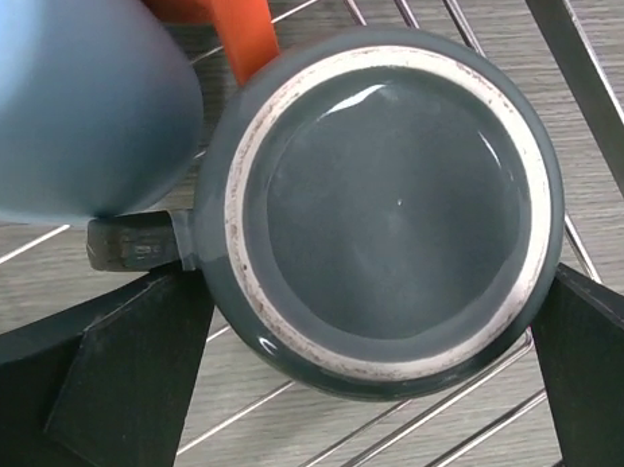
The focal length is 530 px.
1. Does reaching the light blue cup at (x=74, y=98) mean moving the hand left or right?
left
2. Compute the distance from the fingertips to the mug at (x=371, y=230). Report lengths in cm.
~4.4 centimetres
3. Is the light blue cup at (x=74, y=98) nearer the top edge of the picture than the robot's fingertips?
yes
